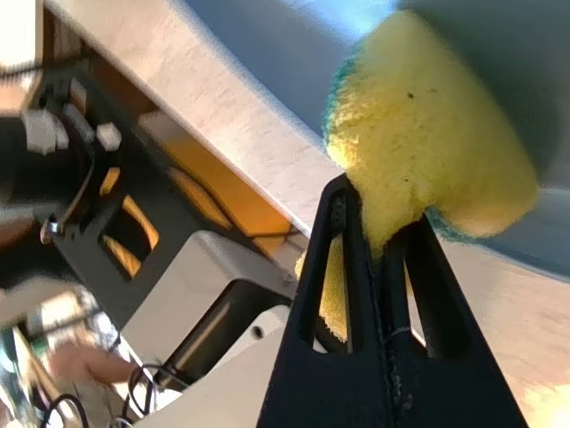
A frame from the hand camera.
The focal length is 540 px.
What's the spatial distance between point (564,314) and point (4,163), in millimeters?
Approximately 395 millimeters.
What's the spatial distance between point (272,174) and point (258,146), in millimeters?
Approximately 20 millimeters.
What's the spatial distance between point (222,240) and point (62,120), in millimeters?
Approximately 179 millimeters.
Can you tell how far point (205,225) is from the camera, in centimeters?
I'd estimate 43.7 centimeters.
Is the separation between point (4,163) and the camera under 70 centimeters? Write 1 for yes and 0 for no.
1
